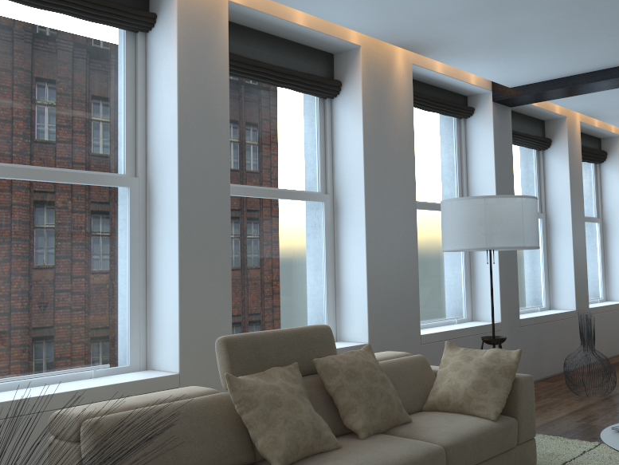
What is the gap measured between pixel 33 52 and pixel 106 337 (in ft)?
5.48

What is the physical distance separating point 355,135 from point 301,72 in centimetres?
65

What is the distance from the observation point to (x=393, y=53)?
19.2 ft

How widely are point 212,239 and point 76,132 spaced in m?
1.00

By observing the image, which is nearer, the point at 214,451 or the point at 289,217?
the point at 214,451

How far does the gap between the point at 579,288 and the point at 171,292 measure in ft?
19.0

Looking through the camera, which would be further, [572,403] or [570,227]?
[570,227]

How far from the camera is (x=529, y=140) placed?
8068 millimetres

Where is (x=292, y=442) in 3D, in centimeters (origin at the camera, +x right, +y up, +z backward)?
(-7, -94, -322)

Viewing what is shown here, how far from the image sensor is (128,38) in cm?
444

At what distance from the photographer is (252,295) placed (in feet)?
16.5

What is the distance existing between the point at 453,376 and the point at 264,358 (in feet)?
4.21

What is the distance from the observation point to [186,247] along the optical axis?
4238 mm

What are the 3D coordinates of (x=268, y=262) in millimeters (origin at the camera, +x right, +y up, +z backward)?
(-299, -219, -5163)

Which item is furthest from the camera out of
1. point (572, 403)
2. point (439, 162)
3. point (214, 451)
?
point (439, 162)

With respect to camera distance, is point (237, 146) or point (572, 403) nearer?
point (237, 146)

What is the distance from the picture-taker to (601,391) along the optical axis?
22.1 ft

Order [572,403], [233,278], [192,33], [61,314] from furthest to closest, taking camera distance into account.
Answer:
[572,403] → [233,278] → [192,33] → [61,314]

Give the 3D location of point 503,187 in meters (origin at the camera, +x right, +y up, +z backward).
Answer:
(1.98, 0.46, -7.11)

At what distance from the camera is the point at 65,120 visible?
13.5ft

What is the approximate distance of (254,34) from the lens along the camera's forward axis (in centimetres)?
510

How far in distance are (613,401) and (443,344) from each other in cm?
164

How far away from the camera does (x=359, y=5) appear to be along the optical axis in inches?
183
